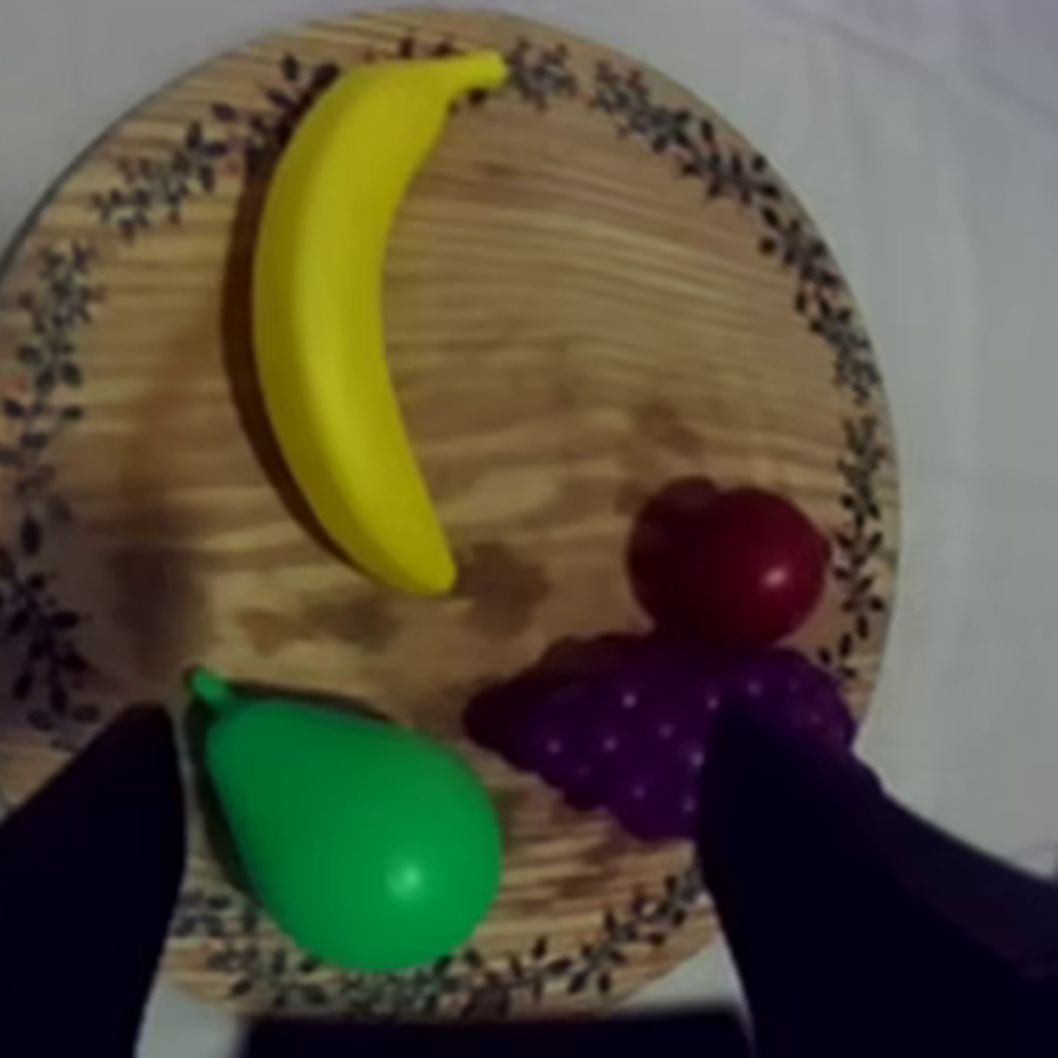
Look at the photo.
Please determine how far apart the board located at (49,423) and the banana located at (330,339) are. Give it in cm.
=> roughly 7.8 cm
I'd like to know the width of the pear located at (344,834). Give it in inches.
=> Somewhere near 3.0 in.
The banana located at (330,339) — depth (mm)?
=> Its depth is about 268 mm.
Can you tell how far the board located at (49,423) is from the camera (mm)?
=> Somewhere near 272 mm.
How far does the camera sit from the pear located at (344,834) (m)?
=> Depth: 0.259 m.
